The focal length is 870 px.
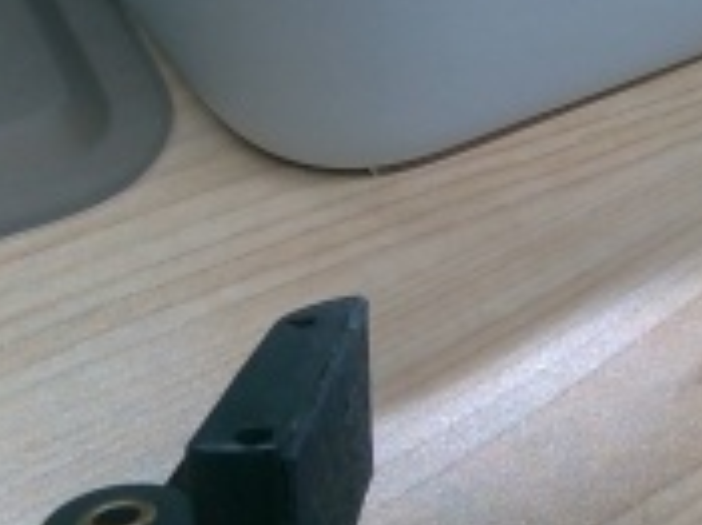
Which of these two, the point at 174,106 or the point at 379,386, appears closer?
the point at 379,386

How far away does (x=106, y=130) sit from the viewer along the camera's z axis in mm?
163

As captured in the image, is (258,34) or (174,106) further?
(174,106)

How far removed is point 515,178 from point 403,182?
2.1cm

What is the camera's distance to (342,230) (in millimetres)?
151

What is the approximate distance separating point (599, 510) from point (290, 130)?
8.0 cm

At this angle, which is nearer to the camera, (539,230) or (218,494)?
(218,494)

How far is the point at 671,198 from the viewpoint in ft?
0.53

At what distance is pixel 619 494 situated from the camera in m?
0.12

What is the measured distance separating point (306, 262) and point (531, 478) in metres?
0.05

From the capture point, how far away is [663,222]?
157mm

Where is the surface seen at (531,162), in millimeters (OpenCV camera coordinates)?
(35, -19, 165)

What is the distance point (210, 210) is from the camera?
152 millimetres

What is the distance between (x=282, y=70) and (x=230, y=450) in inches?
3.31

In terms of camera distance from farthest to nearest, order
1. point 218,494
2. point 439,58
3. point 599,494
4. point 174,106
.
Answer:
point 174,106
point 439,58
point 599,494
point 218,494

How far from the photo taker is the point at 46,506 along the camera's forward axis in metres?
0.12

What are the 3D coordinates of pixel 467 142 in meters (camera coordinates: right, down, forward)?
(0.023, -0.023, 0.167)

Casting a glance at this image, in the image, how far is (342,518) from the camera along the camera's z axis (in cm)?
8.4

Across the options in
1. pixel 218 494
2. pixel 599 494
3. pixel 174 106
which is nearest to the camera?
pixel 218 494

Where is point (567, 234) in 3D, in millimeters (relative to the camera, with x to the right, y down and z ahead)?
(39, -5, 153)

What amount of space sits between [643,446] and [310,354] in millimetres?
66

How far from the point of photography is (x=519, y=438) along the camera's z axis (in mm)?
126

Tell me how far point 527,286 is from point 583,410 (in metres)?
0.03
